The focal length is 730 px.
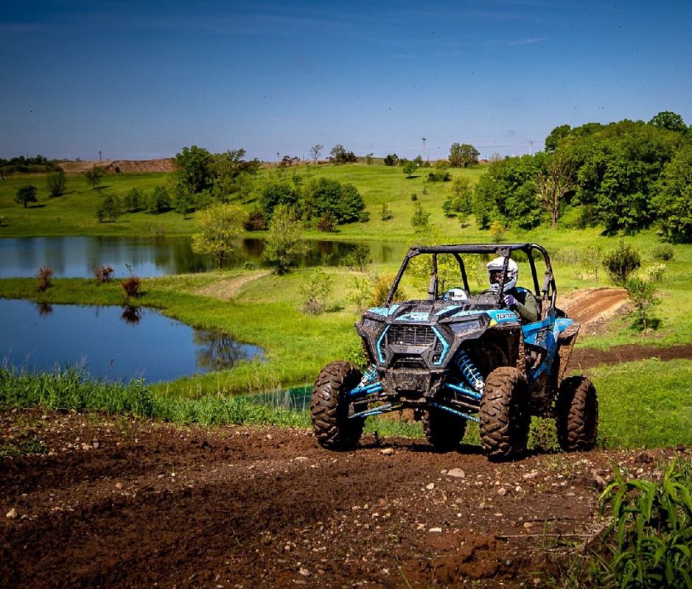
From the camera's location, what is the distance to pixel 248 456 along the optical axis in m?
9.69

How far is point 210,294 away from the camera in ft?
182

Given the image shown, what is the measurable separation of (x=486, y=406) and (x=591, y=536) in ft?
10.2

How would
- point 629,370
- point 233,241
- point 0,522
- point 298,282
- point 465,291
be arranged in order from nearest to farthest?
point 0,522, point 465,291, point 629,370, point 298,282, point 233,241

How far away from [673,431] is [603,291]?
25.5 metres

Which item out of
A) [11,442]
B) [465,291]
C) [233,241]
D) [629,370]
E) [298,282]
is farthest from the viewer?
[233,241]

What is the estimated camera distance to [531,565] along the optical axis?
5.62m

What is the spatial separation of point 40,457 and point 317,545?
14.4 feet

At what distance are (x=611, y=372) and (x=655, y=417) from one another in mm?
6192

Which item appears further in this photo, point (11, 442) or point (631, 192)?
point (631, 192)

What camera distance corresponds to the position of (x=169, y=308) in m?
50.3

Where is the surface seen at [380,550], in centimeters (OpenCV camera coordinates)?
(30, 220, 623)

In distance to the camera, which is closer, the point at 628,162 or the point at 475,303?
the point at 475,303

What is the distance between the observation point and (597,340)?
101ft

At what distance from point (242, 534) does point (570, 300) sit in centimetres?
3461

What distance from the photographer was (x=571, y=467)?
8516 millimetres

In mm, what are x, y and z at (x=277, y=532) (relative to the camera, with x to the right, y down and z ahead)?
(-626, 2176, 6621)

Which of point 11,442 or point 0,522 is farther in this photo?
point 11,442

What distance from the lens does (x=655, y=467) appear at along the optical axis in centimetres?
816

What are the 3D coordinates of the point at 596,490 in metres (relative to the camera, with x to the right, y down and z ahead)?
(2.42, 1.89, 6.99)

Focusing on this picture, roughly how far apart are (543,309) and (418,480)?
4064mm

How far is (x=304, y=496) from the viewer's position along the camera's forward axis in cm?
764

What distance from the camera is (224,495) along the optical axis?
7.73 m
